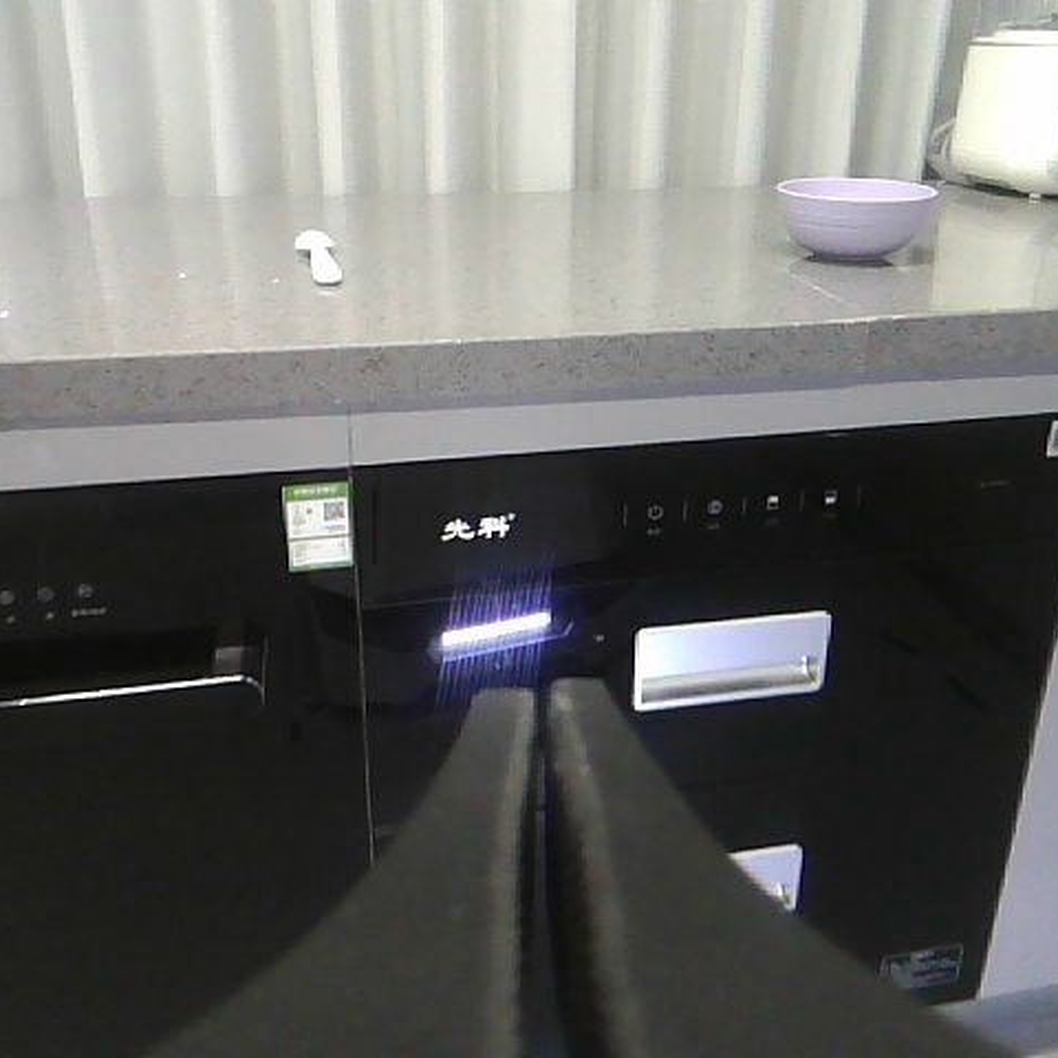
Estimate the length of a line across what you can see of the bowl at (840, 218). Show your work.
True span: about 11.7 cm
Opposite edges: (783, 218), (926, 218)
Span in the image = 926 - 783 = 143 px
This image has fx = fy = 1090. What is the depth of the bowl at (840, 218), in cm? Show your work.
Depth = focal length * true span / span in the image = 1090 * 11.7 / 143 = 89.2 cm
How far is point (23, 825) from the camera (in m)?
0.801
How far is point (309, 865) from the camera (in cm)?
87.6
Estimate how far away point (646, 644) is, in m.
0.873
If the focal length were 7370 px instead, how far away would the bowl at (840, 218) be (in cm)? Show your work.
Depth = focal length * true span / span in the image = 7370 * 11.7 / 143 = 603.0 cm
